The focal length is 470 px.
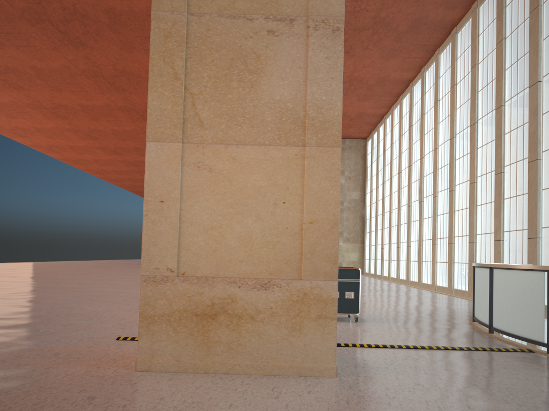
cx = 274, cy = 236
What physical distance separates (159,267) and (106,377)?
174 cm

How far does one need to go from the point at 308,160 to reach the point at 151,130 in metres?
2.47

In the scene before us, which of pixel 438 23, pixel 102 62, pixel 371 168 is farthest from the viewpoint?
pixel 371 168

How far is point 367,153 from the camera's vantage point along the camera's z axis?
200 feet

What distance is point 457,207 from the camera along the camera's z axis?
30633 mm

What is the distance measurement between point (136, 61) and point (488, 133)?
27.6 meters

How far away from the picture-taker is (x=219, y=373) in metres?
7.17

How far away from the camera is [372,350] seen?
938cm

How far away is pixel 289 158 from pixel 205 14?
104 inches

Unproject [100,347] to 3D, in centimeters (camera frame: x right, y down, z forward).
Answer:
(-325, 208, 886)

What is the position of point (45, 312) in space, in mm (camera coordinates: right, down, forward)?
(-6563, 2172, 13584)

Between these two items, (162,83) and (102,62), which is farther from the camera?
(102,62)

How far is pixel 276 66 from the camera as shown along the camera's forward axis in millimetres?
7424

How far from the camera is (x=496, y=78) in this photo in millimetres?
25304

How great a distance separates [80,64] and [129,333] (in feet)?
118

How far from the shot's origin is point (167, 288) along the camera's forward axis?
7.25 metres

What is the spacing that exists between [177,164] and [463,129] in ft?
88.0

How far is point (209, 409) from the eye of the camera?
18.1ft

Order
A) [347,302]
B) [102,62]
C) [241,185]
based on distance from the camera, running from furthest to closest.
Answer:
[102,62] → [347,302] → [241,185]

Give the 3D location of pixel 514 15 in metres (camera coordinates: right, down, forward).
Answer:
(12.06, -11.12, 23.79)

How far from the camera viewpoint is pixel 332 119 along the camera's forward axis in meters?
7.36

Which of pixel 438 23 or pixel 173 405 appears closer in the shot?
pixel 173 405

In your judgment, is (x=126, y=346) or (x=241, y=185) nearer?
(x=241, y=185)
